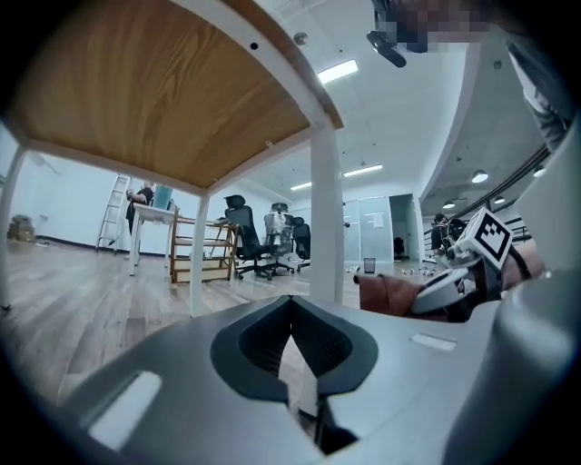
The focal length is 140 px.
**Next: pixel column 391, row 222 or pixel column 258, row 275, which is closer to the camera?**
Pixel column 258, row 275

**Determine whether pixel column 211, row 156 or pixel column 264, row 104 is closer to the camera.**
Pixel column 264, row 104

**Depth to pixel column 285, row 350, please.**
0.441 m

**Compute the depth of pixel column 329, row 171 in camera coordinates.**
0.248 m

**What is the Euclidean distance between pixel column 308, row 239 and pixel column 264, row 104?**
2.338 m

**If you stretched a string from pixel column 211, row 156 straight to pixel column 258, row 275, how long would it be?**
1.852 m

